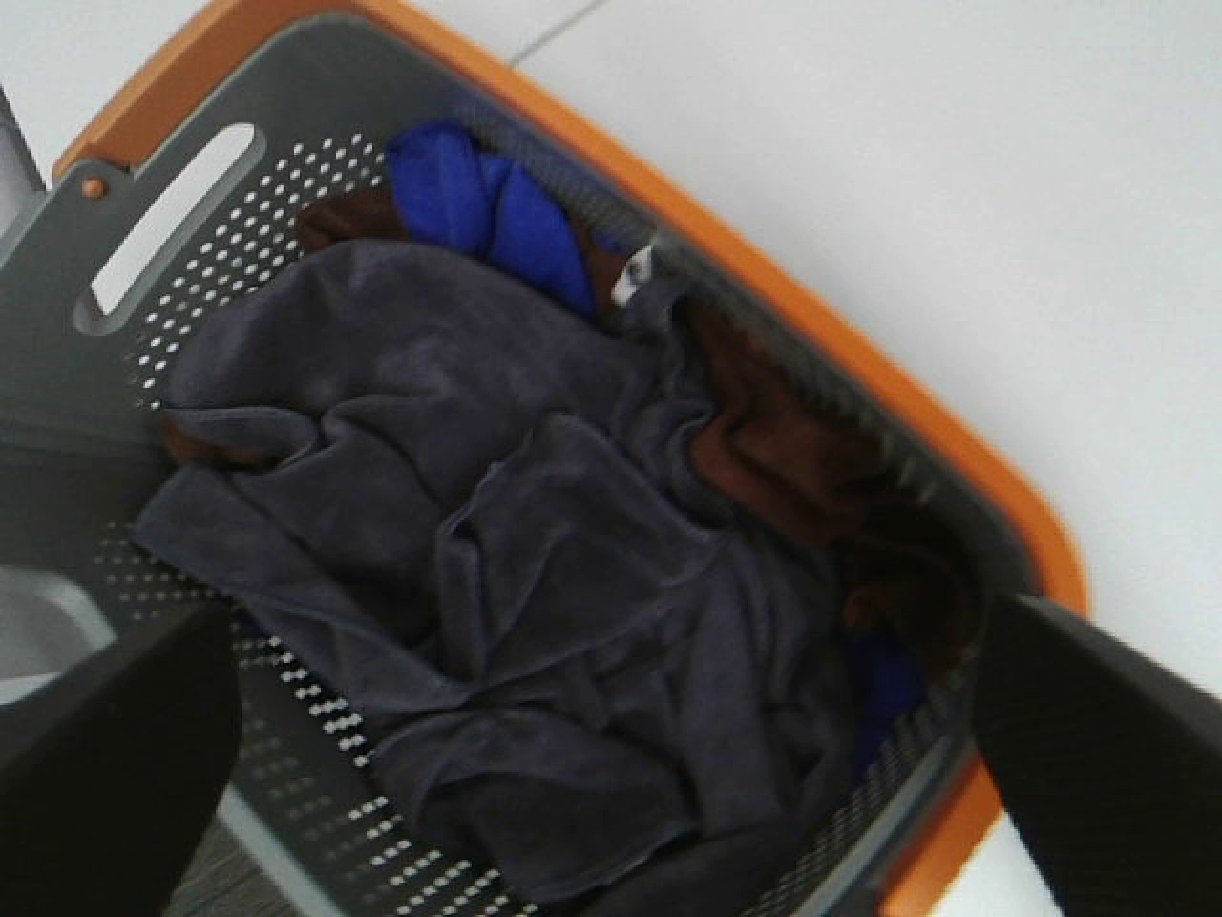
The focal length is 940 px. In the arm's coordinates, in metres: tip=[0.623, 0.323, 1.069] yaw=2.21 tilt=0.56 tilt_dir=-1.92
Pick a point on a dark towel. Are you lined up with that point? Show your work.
Dark towel: pixel (592, 669)
Where the gripper would land: (814, 560)
Error right in the picture ≈ -0.098 m
Error up in the picture ≈ -0.051 m
Picture right, in the arm's axes = (cos(yaw), sin(yaw)) = (cos(2.21), sin(2.21)) = (-0.597, 0.803)
Picture up, in the arm's axes = (-sin(yaw), cos(yaw)) = (-0.803, -0.597)
Move = error right × picture right + error up × picture up = -0.098 × (-0.597, 0.803) + (-0.051) × (-0.803, -0.597) = (0.099, -0.048) m
Target = tip + move = (0.623, 0.323) + (0.099, -0.048) = (0.722, 0.275) m
Length of the move = √(0.099² + (-0.048)²) = 0.110 m
Lined up (within 0.02 m)? 0.110 ≥ 0.02, so no
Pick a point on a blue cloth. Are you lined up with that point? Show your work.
Blue cloth: pixel (464, 199)
Where the gripper would land: (814, 560)
Error right in the picture ≈ -0.149 m
Error up in the picture ≈ 0.155 m
Picture right, in the arm's axes = (cos(yaw), sin(yaw)) = (cos(2.21), sin(2.21)) = (-0.597, 0.803)
Picture up, in the arm's axes = (-sin(yaw), cos(yaw)) = (-0.803, -0.597)
Move = error right × picture right + error up × picture up = -0.149 × (-0.597, 0.803) + 0.155 × (-0.803, -0.597) = (-0.036, -0.212) m
Target = tip + move = (0.623, 0.323) + (-0.036, -0.212) = (0.587, 0.111) m
Length of the move = √((-0.036)² + (-0.212)²) = 0.215 m
Lined up (within 0.02 m)? 0.215 ≥ 0.02, so no
